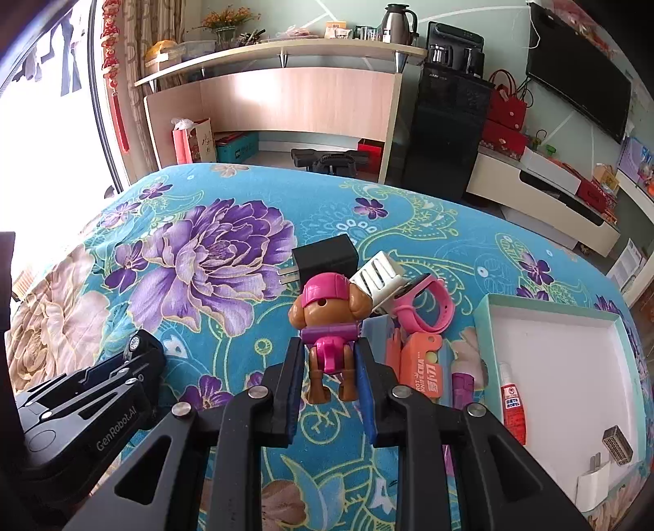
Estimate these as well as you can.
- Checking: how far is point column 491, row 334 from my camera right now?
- 162 mm
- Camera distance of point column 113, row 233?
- 266 mm
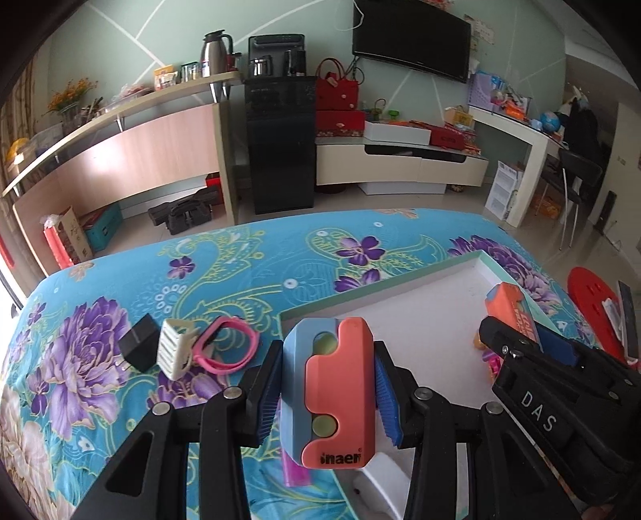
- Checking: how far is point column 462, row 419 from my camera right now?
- 66 mm
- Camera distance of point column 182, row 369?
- 187 mm
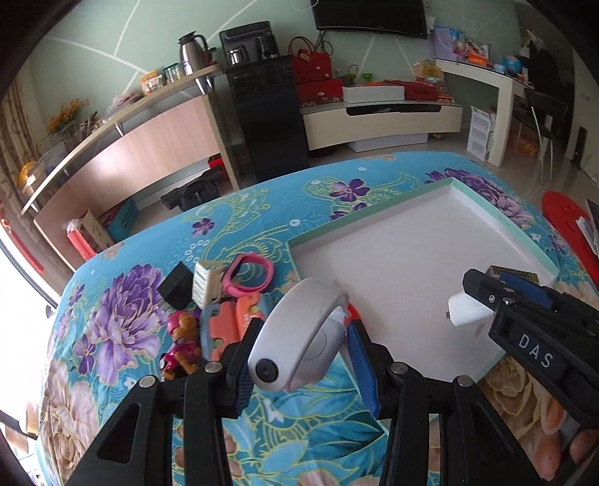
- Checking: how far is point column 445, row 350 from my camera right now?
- 176 mm
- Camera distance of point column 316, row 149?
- 1325 mm
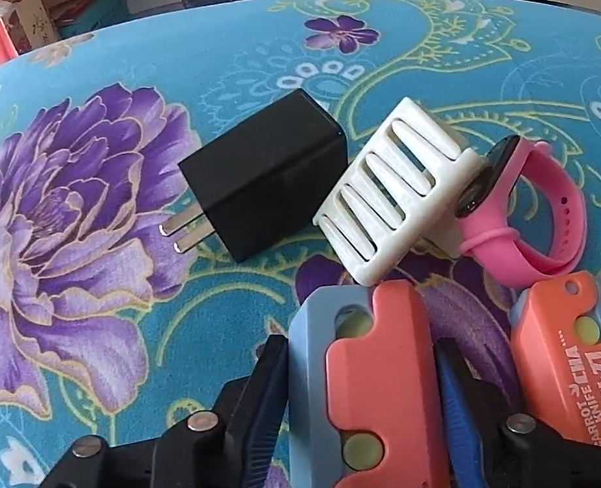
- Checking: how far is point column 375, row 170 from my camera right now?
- 112 mm
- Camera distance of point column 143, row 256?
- 152 mm
